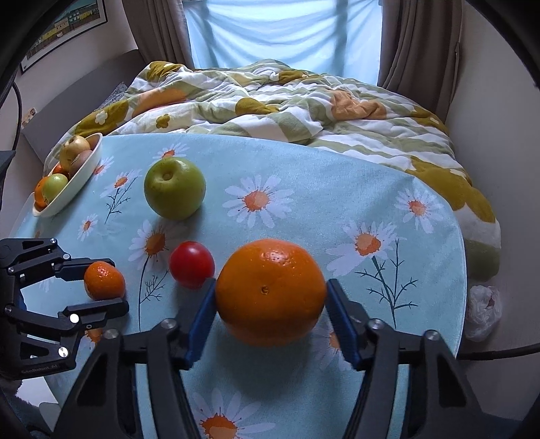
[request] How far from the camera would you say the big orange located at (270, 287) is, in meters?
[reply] 0.089 meters
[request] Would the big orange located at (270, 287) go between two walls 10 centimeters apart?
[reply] yes
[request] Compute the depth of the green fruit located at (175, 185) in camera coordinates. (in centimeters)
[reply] 13.9 centimeters
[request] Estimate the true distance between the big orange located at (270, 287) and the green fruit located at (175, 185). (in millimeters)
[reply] 104 millimeters
